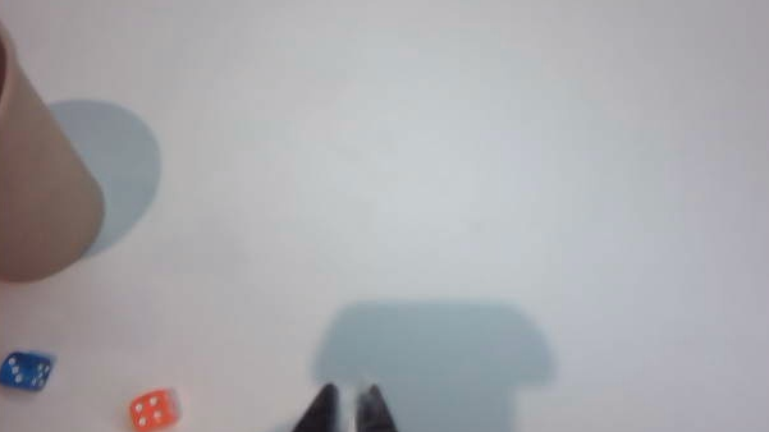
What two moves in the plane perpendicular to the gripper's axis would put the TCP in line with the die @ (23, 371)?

You'd move 126 millimetres to the left and 89 millimetres down.

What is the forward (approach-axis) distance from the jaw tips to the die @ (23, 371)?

Approximately 70 millimetres.

